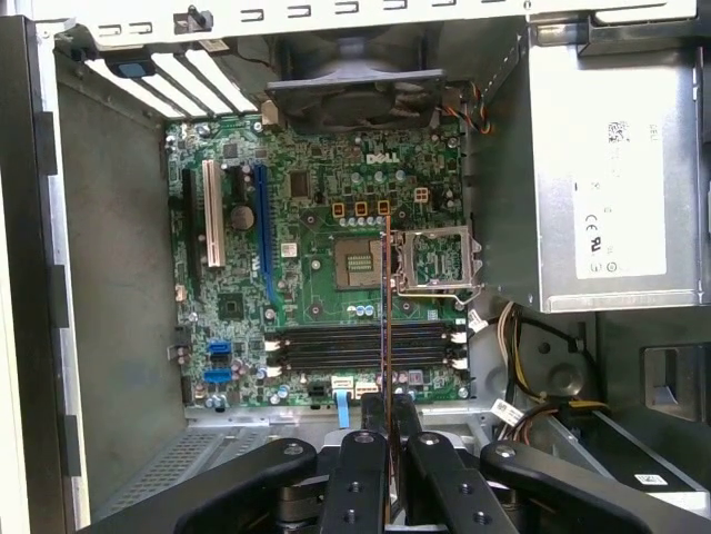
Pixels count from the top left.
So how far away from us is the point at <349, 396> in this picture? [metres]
0.355 m from the camera.
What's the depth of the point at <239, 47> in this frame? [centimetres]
It's roughly 22.0 cm from the lens.
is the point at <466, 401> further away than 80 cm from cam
no
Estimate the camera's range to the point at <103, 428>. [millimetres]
Its depth is about 274 mm.
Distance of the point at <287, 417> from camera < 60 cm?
yes
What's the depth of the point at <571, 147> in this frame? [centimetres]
I'd say 21.0 cm.
